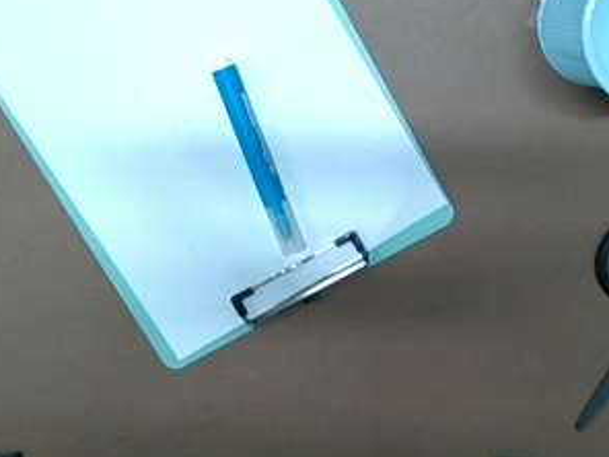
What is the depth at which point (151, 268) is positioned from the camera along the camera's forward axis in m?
0.536

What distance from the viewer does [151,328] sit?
0.546m

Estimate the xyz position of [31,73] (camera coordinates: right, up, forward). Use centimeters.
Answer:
(-17.4, 10.0, 50.7)

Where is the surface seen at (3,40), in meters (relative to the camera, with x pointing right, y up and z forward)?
(-0.191, 0.120, 0.503)

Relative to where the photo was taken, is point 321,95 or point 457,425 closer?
point 321,95

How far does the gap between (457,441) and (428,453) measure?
2.2 centimetres

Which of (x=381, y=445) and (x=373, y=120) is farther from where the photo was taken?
(x=381, y=445)

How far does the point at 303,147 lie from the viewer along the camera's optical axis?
20.19 inches

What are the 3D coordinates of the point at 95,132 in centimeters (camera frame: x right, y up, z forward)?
(-13.5, 6.2, 51.5)

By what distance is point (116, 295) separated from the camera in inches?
21.40

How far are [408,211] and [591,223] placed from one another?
4.79 inches

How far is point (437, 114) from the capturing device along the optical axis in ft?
1.666

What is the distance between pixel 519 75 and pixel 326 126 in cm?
12.7

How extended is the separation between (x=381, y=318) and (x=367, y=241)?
5.5cm

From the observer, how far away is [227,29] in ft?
1.630

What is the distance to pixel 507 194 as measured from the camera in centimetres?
51.9

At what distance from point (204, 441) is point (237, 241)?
14.8 centimetres

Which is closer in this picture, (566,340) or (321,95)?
(321,95)

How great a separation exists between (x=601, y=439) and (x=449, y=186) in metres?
0.212

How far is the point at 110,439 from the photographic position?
56.9 centimetres

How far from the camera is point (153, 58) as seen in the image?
1.648ft
